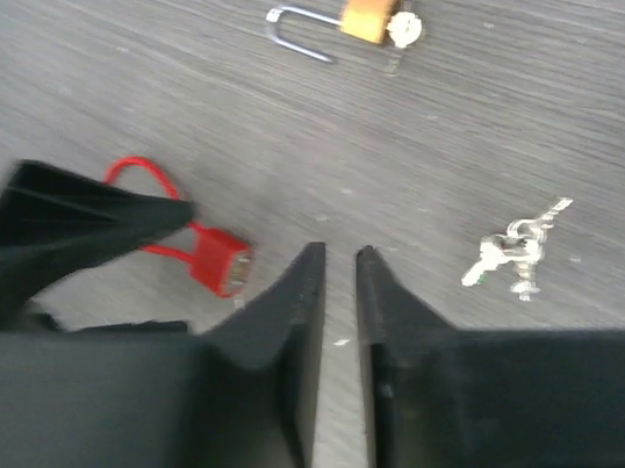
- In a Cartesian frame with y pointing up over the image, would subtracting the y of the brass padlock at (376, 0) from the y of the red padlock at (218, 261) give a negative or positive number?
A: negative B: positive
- A
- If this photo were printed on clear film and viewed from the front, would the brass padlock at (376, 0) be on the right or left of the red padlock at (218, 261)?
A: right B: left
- A
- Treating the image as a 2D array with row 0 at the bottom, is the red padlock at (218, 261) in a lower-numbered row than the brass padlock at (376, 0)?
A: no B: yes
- B
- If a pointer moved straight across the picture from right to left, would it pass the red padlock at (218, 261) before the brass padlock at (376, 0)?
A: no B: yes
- A
